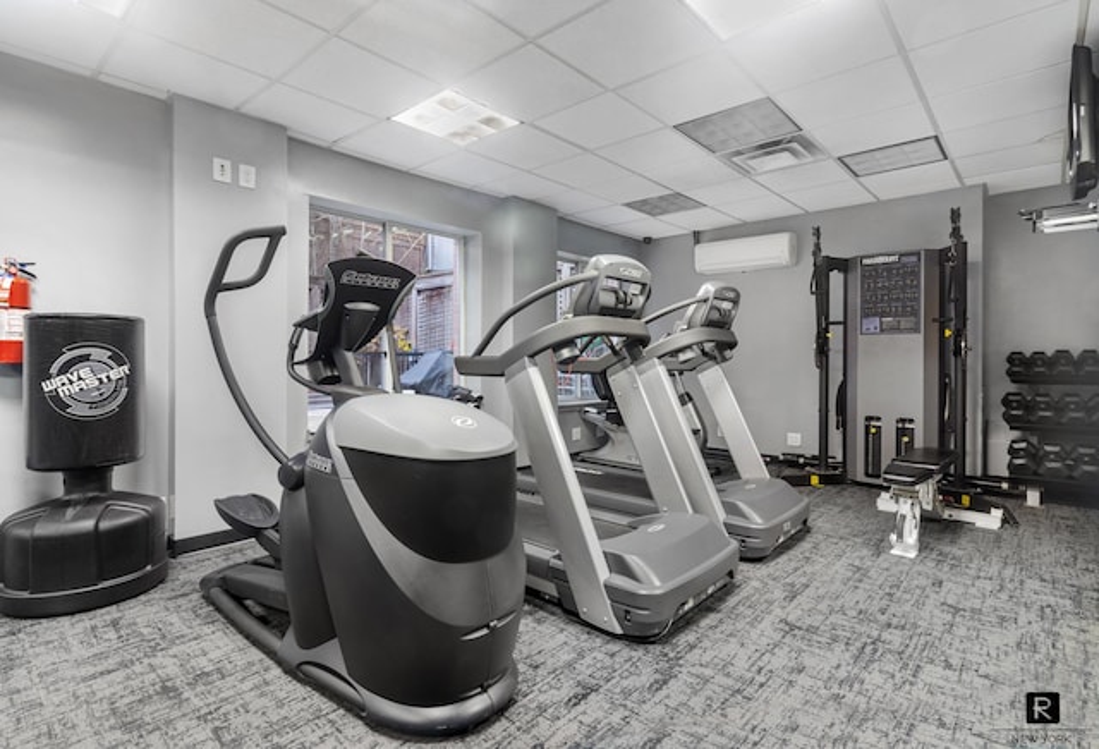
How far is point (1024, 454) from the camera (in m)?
4.562
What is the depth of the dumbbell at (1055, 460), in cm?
443.4
